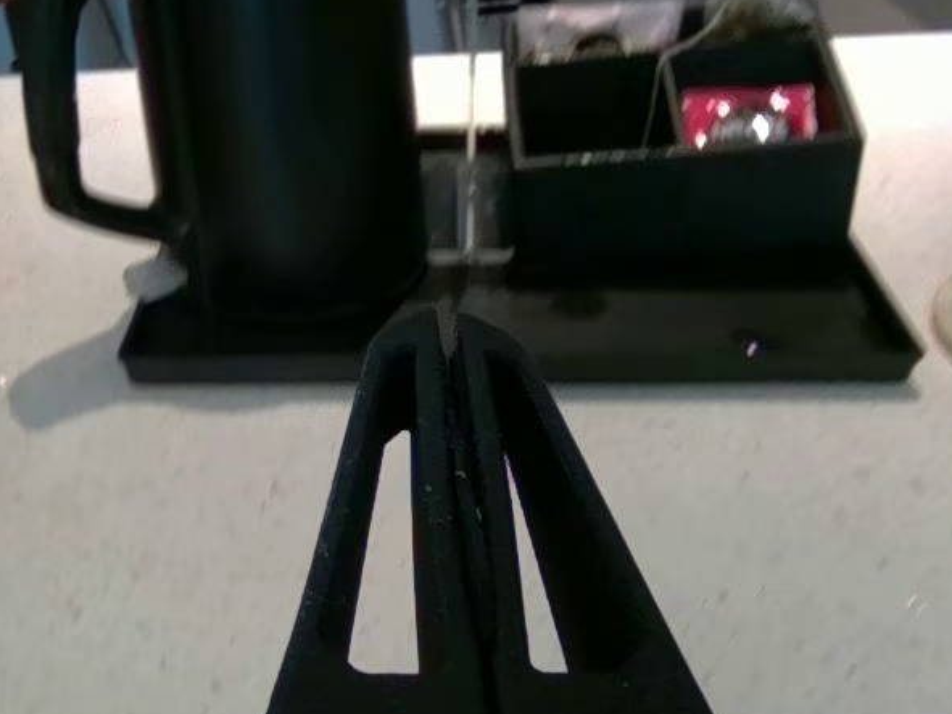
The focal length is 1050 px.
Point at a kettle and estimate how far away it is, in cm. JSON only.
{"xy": [274, 84], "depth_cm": 45.1}
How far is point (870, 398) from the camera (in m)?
0.46
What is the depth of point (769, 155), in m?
0.50
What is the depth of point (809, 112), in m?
0.52
